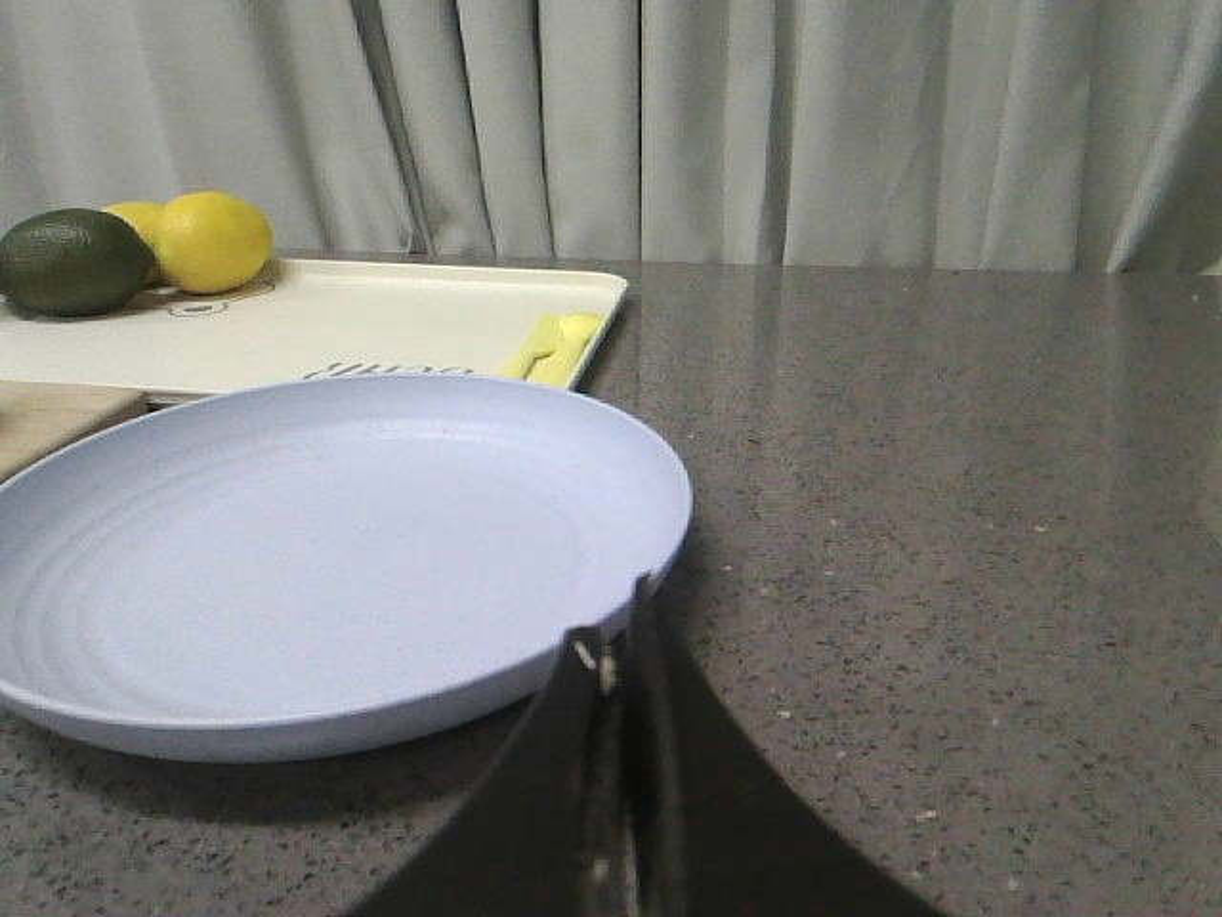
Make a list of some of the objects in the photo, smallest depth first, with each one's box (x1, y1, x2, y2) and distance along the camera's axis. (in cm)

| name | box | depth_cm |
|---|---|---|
| white cutting board | [0, 260, 626, 403] | 58.4 |
| yellow lemon | [155, 191, 273, 294] | 60.7 |
| yellow lemon | [103, 201, 164, 285] | 61.5 |

